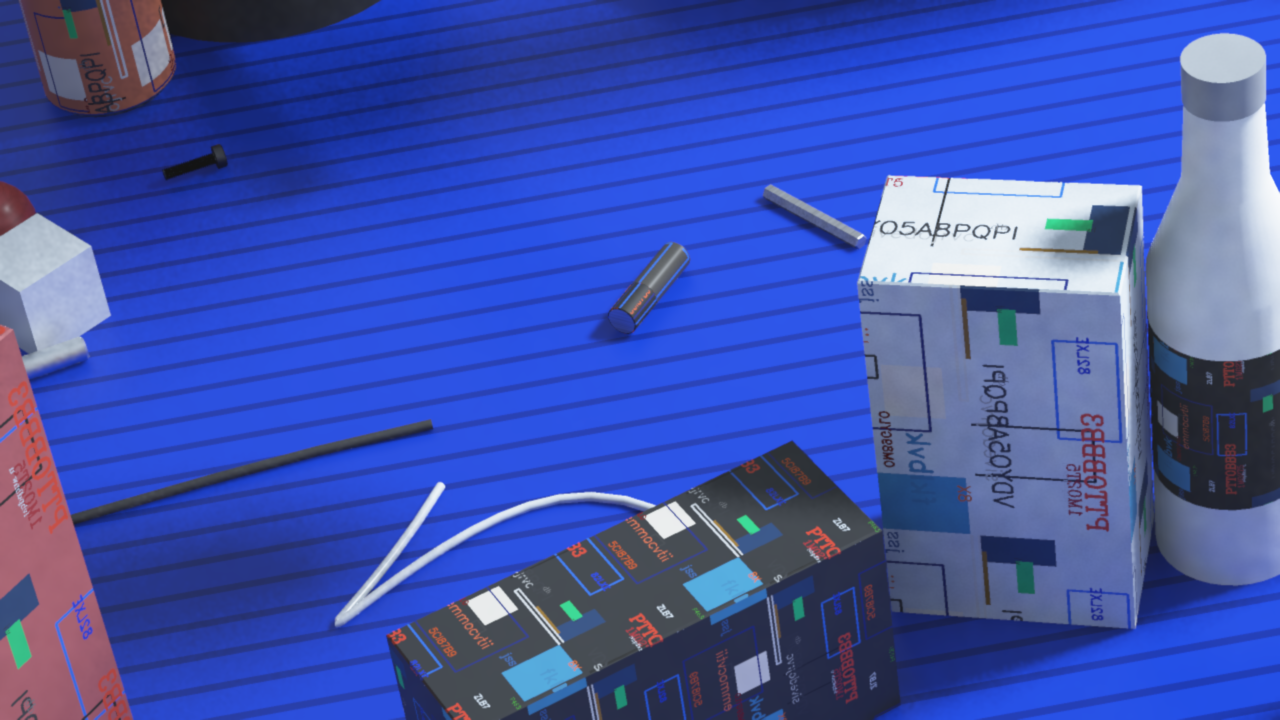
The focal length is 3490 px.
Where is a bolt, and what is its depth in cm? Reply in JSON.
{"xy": [198, 163], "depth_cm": 165.6}
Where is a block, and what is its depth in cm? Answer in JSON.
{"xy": [48, 285], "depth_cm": 155.1}
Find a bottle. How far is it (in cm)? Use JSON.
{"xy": [1218, 327], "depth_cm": 128.3}
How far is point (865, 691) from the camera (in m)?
1.322
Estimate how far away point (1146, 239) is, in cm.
153.6
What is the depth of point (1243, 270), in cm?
127.2
